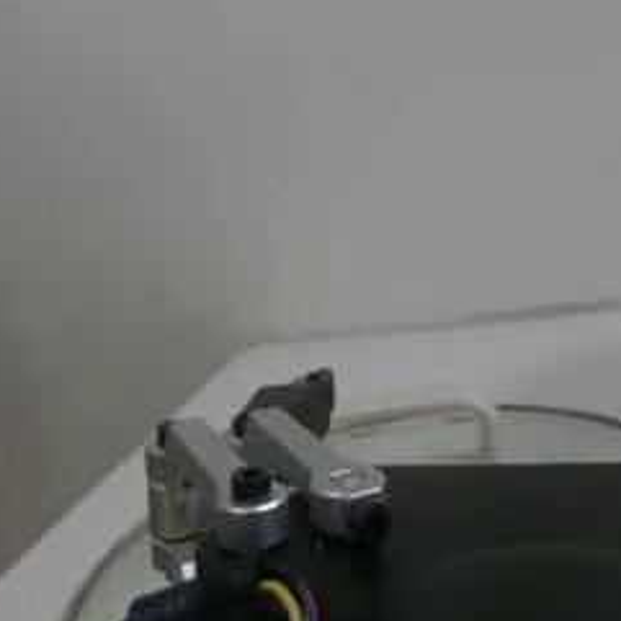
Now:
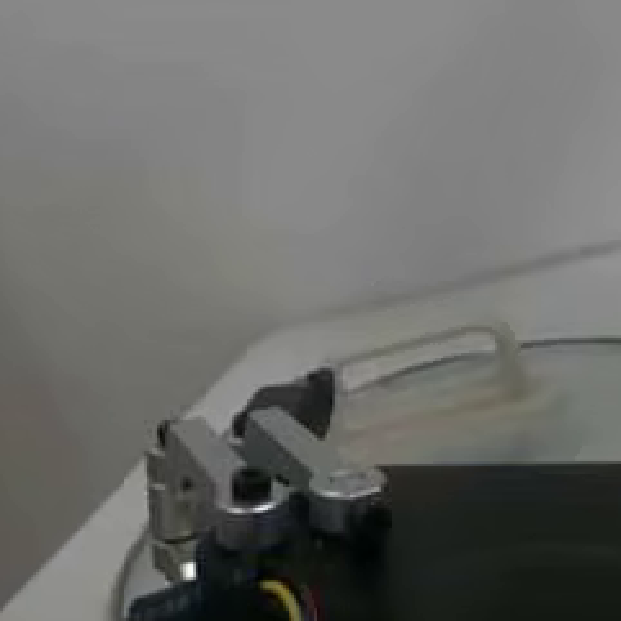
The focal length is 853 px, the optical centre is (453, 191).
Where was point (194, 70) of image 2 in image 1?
[205, 80]
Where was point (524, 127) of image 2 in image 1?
[527, 177]
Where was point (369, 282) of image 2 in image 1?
[354, 311]
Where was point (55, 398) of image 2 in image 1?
[25, 388]
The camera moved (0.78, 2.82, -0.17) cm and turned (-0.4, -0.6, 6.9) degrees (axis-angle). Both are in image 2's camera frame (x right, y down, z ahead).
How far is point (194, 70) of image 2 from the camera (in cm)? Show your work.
Same point in image 1: (205, 80)
Lens distortion: small
Without the rotation = (205, 80) rotated by (0.4, 0.6, -6.9) degrees = (203, 104)
Shift in y = 104 - 70 = 34 px
Pixels from centre = 104 - 191 = -87 px
Depth = (focal length * move down - pixels from centre * move ahead) / shift = (853 * 2.82 - (-87) * (-0.17)) / 34 = (2405.46 - 14.79) / 34 = 2390.67 / 34 = 70.3 cm
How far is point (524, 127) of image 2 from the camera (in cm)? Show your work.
Same point in image 1: (527, 177)
Lens distortion: small
Without the rotation = (527, 177) rotated by (0.4, 0.6, -6.9) degrees = (533, 162)
Shift in y = 162 - 127 = 35 px
Pixels from centre = 162 - 191 = -29 px
Depth = (focal length * move down - pixels from centre * move ahead) / shift = (853 * 2.82 - (-29) * (-0.17)) / 35 = (2405.46 - 4.93) / 35 = 2400.53 / 35 = 68.6 cm
